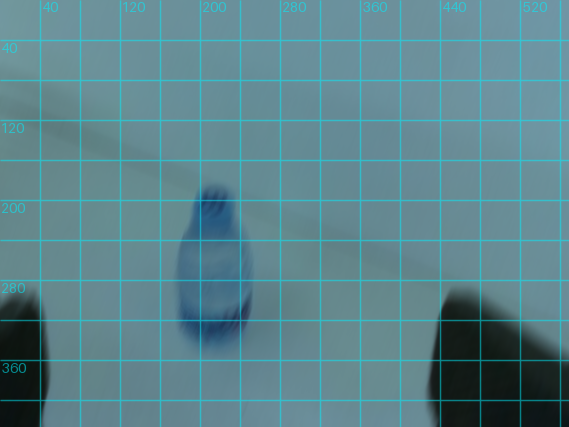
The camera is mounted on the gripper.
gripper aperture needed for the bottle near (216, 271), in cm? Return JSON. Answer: {"estimate_cm": 6.1}
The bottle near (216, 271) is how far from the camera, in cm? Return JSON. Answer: {"estimate_cm": 50.4}
